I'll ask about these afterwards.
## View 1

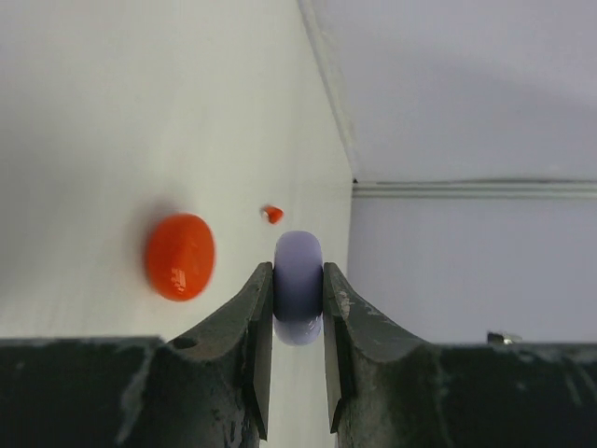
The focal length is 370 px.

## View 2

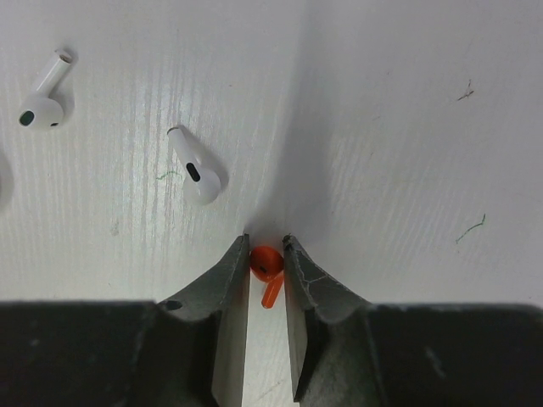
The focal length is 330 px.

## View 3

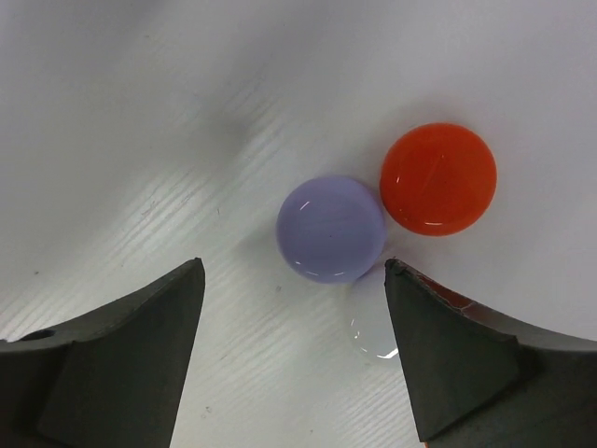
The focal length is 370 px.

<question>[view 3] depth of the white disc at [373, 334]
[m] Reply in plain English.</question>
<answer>The white disc at [373, 334] sits about 0.183 m away.</answer>
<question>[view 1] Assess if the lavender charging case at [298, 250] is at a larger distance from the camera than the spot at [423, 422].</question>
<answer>yes</answer>
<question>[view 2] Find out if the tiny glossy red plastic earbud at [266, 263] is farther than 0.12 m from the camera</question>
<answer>yes</answer>
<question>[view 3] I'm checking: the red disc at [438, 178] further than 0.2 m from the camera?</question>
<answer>no</answer>
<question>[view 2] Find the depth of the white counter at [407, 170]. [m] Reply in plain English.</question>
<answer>Looks like 0.139 m.</answer>
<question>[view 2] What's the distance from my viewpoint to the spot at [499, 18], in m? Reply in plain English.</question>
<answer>The camera is 0.119 m from the spot at [499, 18].</answer>
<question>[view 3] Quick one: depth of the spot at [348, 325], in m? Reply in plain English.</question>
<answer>0.183 m or so.</answer>
